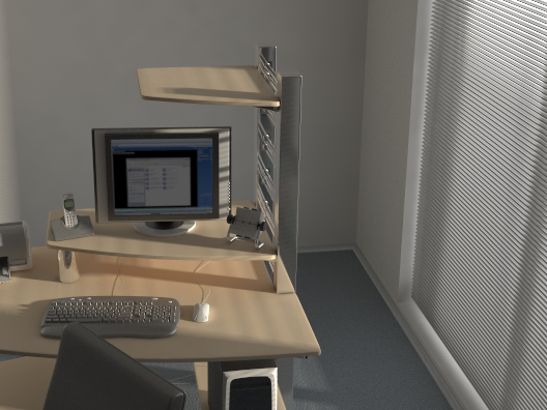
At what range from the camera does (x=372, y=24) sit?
4.97 metres

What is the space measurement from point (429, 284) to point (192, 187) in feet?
5.10

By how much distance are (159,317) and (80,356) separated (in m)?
0.72

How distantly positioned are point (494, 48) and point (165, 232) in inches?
58.2

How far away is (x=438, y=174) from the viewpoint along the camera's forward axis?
169 inches

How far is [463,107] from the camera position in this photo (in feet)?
13.0

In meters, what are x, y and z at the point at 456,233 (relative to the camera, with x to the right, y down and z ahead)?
(0.82, 0.13, 4.15)

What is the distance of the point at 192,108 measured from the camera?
199 inches

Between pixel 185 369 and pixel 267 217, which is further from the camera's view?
pixel 185 369

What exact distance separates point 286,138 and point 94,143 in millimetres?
732

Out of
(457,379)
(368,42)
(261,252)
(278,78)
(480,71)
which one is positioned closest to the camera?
(278,78)

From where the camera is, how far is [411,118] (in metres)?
4.46

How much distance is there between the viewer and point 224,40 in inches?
195

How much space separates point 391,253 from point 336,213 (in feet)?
2.17

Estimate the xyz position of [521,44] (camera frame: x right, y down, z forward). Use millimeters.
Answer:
(918, -597, 3386)

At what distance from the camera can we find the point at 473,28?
3776 mm

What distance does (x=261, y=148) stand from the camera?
12.2ft

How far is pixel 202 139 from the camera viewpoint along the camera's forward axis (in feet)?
11.2

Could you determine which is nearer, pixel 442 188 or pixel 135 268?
pixel 135 268

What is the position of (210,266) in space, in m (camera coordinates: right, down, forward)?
(-0.25, 0.24, 3.65)

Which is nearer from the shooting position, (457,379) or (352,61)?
(457,379)

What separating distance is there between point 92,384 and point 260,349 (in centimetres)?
75

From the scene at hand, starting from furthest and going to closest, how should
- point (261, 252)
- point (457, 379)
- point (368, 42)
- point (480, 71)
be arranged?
1. point (368, 42)
2. point (457, 379)
3. point (480, 71)
4. point (261, 252)
